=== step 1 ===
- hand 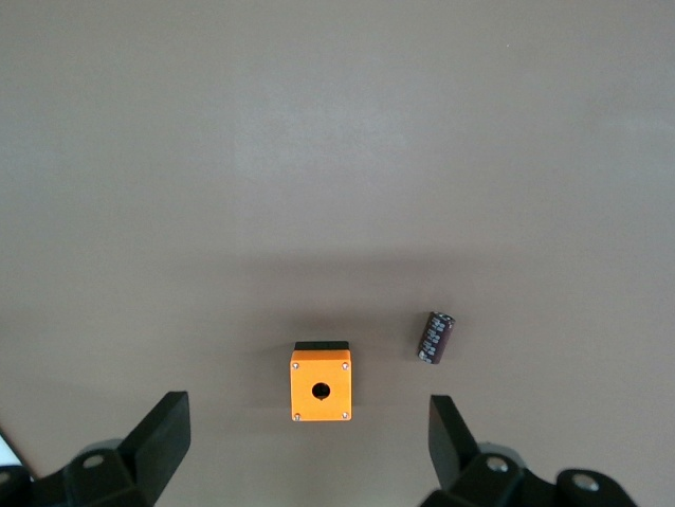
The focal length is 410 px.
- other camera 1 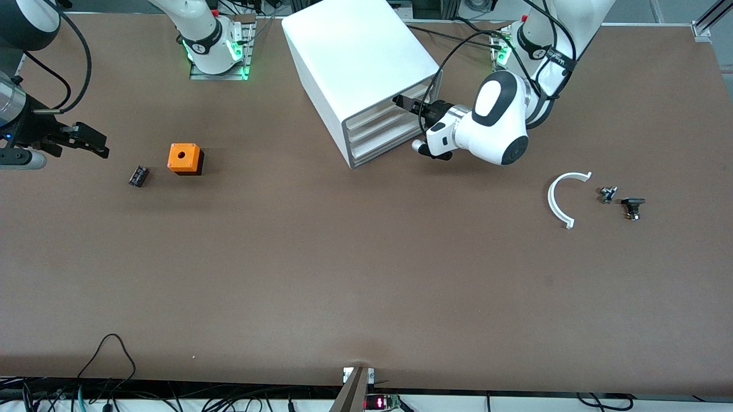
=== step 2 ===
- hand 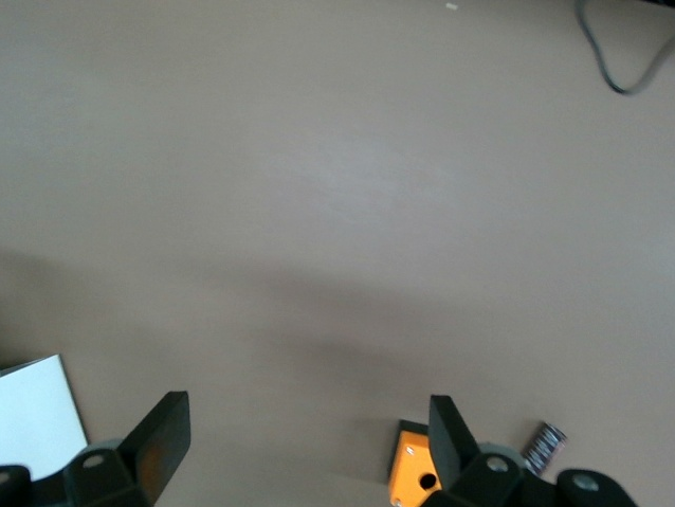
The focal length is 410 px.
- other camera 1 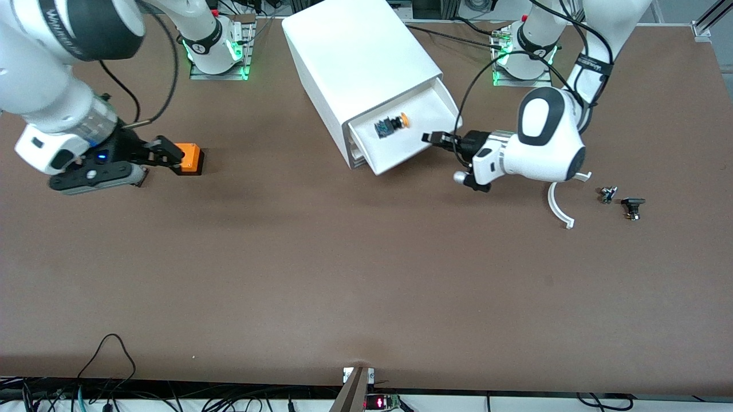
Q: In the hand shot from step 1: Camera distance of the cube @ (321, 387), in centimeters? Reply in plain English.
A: The cube @ (321, 387) sits 50.8 centimeters from the camera.
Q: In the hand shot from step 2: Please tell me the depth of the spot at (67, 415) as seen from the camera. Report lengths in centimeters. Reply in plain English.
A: Seen from the camera, the spot at (67, 415) lies at a depth of 52.6 centimeters.
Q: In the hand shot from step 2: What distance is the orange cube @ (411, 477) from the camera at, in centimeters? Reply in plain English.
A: The range from the camera to the orange cube @ (411, 477) is 47.4 centimeters.
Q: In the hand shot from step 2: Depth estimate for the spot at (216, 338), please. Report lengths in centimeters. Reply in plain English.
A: From where the picture was taken, the spot at (216, 338) is about 53.0 centimeters away.
